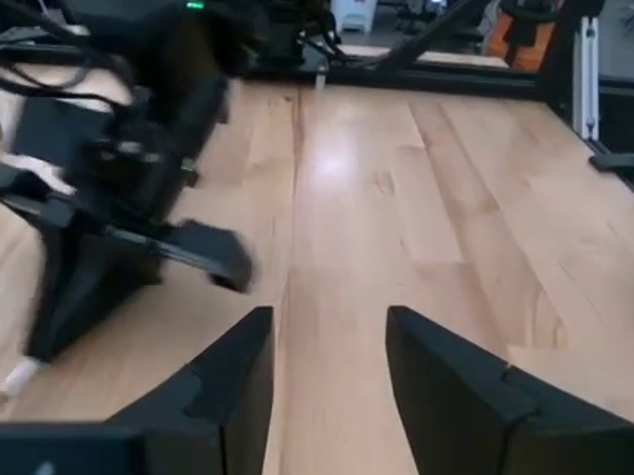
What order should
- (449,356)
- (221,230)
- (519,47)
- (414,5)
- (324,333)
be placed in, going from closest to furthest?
(449,356) < (221,230) < (324,333) < (519,47) < (414,5)

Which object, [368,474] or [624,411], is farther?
[624,411]

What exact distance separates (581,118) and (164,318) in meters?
0.542

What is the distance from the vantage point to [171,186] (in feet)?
0.912

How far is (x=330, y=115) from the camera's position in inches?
22.10

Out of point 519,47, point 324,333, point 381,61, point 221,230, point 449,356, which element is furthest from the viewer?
point 519,47

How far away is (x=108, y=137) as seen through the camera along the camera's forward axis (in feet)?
0.766

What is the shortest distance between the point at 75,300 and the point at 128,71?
131 mm

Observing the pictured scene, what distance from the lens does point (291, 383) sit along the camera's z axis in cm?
26.8

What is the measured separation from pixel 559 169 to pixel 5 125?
1.886ft

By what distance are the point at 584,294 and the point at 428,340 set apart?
0.321 meters

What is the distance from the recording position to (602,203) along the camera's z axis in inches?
18.20

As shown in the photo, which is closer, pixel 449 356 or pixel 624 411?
pixel 449 356

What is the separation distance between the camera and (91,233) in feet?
0.867

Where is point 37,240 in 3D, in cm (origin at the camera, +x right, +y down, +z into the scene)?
(-20.6, 0.2, 33.9)

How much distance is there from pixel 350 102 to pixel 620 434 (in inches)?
23.14

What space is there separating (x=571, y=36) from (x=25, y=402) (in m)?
0.686

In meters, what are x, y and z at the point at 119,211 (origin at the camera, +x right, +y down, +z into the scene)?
(-0.111, -0.015, 0.262)

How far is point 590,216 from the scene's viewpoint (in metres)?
0.441

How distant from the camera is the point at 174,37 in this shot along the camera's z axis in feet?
0.802

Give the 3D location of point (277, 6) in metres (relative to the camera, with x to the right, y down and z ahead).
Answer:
(-0.050, -0.286, 0.593)

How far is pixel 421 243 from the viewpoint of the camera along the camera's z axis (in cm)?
38.5

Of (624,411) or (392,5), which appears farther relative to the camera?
(392,5)
